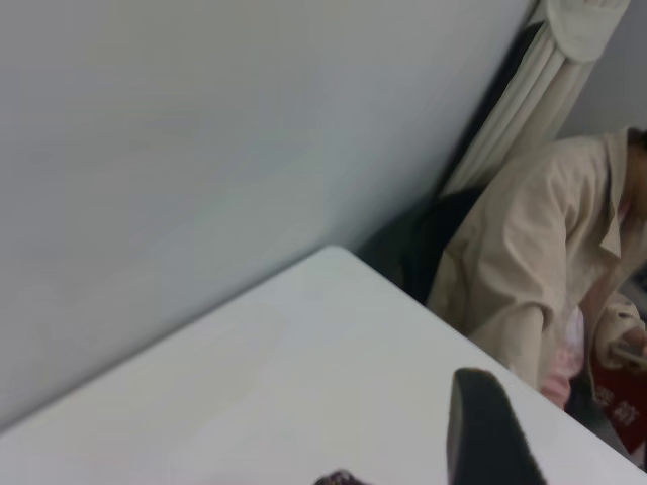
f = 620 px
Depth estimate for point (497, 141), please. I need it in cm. About 123.3 cm.
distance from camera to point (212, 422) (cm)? About 67.5 cm.
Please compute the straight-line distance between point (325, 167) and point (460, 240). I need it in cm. About 39.8 cm.
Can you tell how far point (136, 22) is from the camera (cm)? About 42.7 cm.
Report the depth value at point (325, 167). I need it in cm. About 79.6 cm.
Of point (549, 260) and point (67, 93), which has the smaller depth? Point (67, 93).
